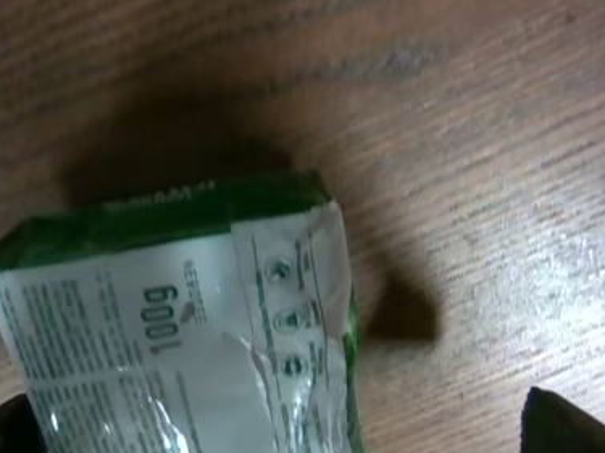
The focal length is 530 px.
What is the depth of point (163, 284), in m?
0.073
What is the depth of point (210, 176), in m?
0.102
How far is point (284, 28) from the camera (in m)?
0.094
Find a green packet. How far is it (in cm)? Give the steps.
Location: (170, 292)
Endpoints: (28, 386), (356, 345)
Size in pixels = sqrt((356 - 28)^2 + (386 - 345)^2) = 331 px
Physical size: about 5.0 cm
Depth = focal length * physical size / size in pixels = 530 * 5.0 / 331 = 8.0 cm
